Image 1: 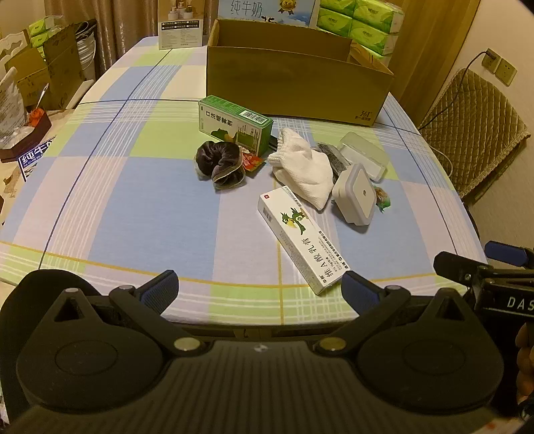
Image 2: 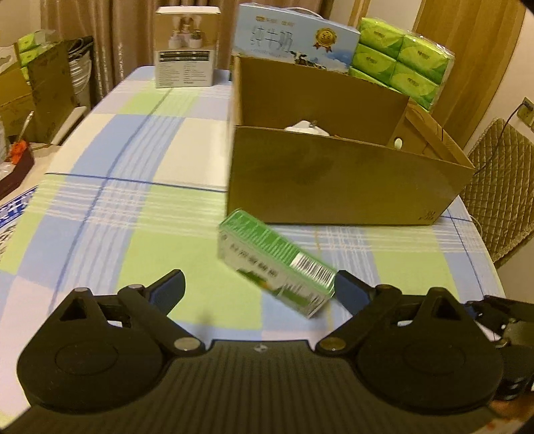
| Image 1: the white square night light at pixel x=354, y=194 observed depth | 275 mm. |
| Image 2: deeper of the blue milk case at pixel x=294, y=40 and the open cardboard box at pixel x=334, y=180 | The blue milk case. |
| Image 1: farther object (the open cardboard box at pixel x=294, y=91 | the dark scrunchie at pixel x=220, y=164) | The open cardboard box. |
